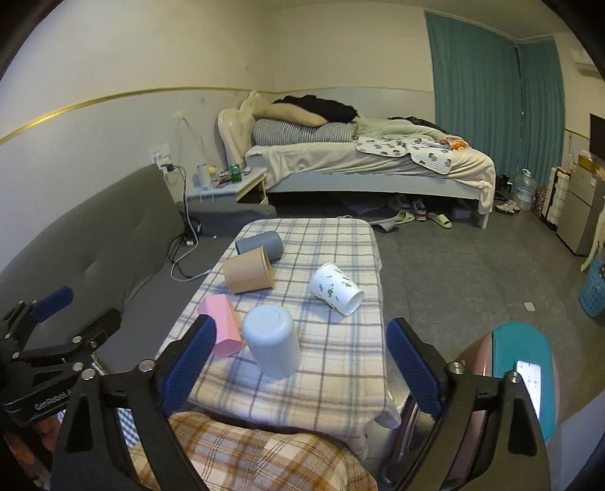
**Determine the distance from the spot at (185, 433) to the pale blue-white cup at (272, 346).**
18 centimetres

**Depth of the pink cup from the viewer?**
34 centimetres

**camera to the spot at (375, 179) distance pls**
155 centimetres

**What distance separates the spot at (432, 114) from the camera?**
232 centimetres

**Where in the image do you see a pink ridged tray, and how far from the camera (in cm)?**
I can't tell, because I don't see any pink ridged tray.

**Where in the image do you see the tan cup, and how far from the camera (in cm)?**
(248, 270), 44 centimetres

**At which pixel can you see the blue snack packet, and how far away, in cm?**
I can't see the blue snack packet here.

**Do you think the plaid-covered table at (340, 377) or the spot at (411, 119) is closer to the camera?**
the plaid-covered table at (340, 377)

